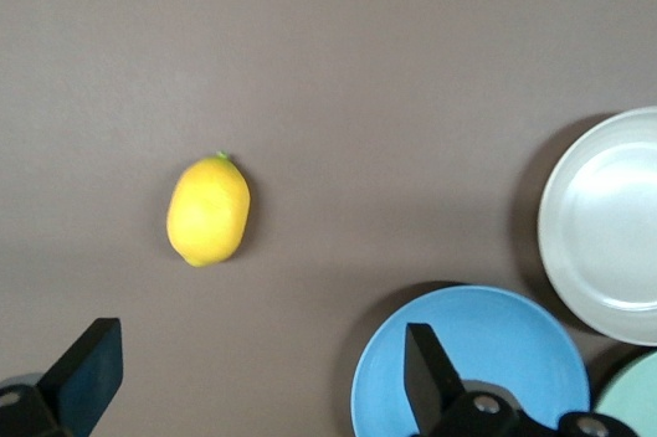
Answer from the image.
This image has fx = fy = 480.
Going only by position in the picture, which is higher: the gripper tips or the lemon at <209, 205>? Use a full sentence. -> In the picture, the lemon at <209, 205> appears higher than the gripper tips.
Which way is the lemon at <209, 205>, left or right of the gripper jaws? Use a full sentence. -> The lateral correction needed for the lemon at <209, 205> is to the left.
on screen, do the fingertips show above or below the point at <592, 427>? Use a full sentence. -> In the image, the fingertips are above the point at <592, 427>.
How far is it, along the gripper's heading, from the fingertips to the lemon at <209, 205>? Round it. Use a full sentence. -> Ignoring sideways offset, the lemon at <209, 205> is ahead of the fingertips along the approach axis by 0.19 metres.
